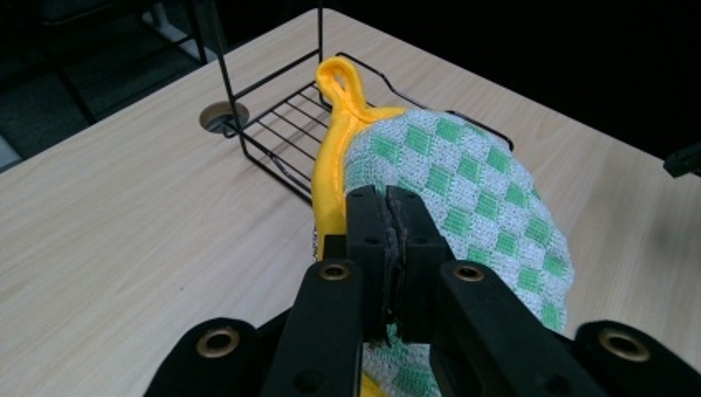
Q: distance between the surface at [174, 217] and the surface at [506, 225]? 25 centimetres
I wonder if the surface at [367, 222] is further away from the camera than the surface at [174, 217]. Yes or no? no
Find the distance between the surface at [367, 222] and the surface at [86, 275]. 26 centimetres
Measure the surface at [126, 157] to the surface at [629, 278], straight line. 44 centimetres
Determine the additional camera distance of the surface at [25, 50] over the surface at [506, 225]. 122 centimetres
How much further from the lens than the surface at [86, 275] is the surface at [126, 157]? 7 centimetres
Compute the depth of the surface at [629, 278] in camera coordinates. 28 centimetres
